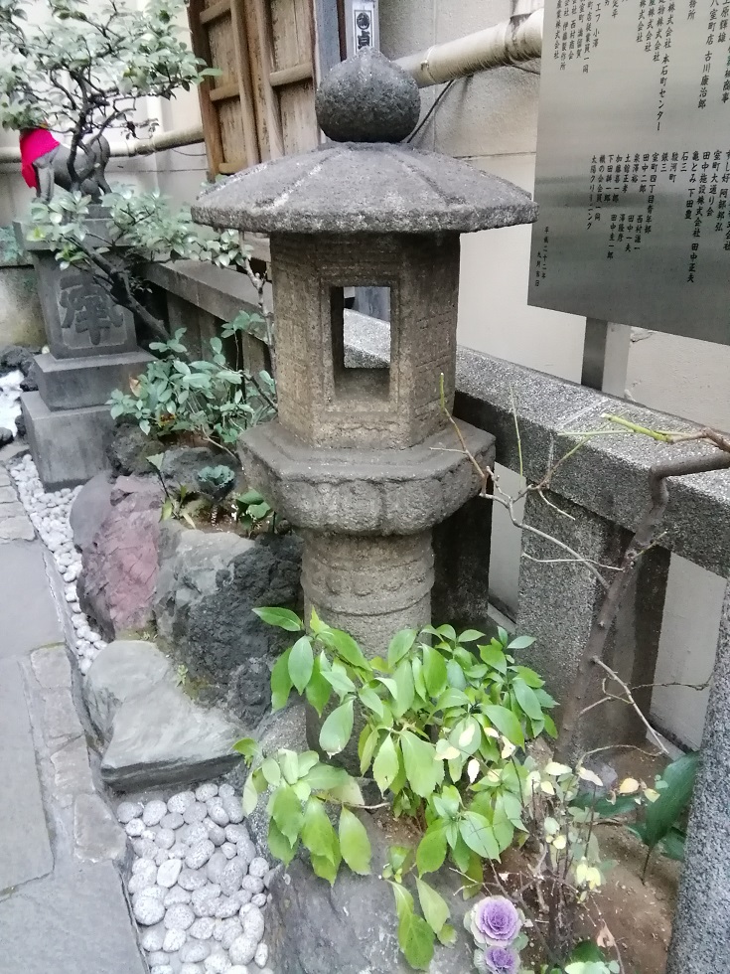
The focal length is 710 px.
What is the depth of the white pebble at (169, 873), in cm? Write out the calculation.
Edge pixels: (169, 859), (169, 888)
Physical size: about 10.7 cm
Apparent size = 888 - 859 = 29 px
Depth = focal length * physical size / apparent size = 710 * 10.7 / 29 = 262.0 cm
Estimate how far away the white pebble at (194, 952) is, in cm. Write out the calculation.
Edge pixels: (180, 951), (210, 951)
Physical size: about 10.0 cm
Apparent size = 210 - 180 = 30 px
Depth = focal length * physical size / apparent size = 710 * 10.0 / 30 = 236.7 cm
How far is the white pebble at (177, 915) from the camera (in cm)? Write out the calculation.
Edge pixels: (163, 918), (194, 918)
Physical size: about 10.7 cm
Apparent size = 194 - 163 = 31 px
Depth = focal length * physical size / apparent size = 710 * 10.7 / 31 = 245.1 cm
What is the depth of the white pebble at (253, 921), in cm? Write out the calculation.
Edge pixels: (252, 904), (256, 942)
Physical size: about 13.2 cm
Apparent size = sqrt((256 - 252)^2 + (942 - 904)^2) = 38 px
Depth = focal length * physical size / apparent size = 710 * 13.2 / 38 = 246.6 cm
